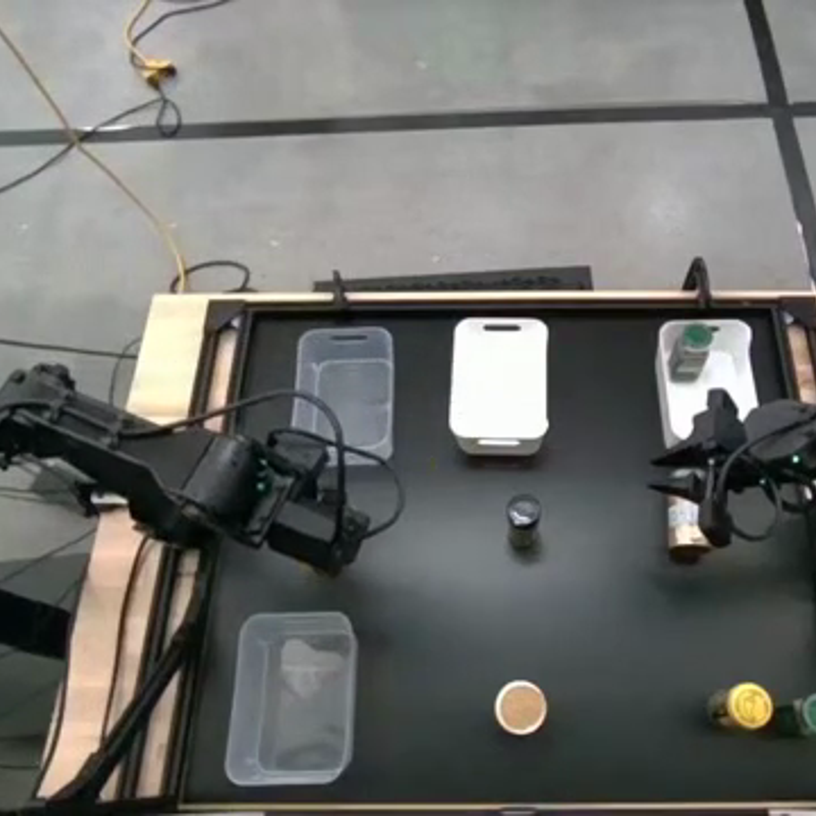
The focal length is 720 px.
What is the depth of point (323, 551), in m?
0.637
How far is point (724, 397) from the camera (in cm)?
83.0
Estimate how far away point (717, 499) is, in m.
0.761
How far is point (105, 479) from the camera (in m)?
0.799
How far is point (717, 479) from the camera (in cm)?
79.5
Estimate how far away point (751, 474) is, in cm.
76.9
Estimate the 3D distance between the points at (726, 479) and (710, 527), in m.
0.067
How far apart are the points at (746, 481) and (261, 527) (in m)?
0.496
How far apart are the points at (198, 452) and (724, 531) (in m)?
0.515
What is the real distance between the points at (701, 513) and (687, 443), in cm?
10.6
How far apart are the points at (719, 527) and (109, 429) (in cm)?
58.4
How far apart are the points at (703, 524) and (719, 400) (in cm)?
15.7
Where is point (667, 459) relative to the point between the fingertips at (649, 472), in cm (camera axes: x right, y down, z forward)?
2.2, -1.6, 0.0
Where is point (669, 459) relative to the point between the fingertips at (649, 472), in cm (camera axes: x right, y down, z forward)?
2.4, -1.6, -0.1
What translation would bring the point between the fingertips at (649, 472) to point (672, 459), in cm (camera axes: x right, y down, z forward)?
2.7, -1.6, -0.1
